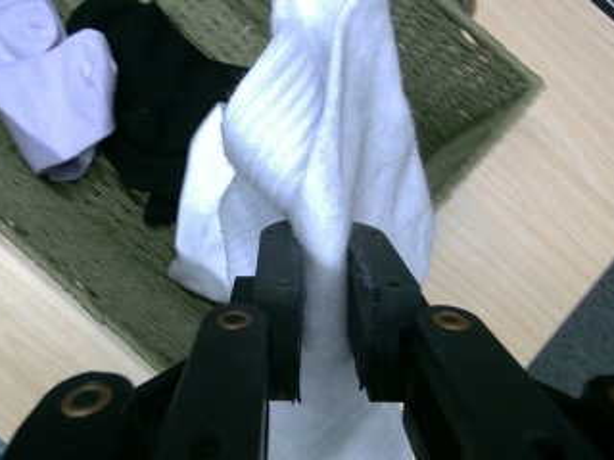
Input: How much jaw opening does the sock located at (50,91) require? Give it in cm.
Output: 8.0cm
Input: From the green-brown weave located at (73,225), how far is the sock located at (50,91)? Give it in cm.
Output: 10.1cm
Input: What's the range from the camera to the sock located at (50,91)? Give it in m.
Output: 0.304m
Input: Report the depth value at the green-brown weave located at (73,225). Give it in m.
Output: 0.296m
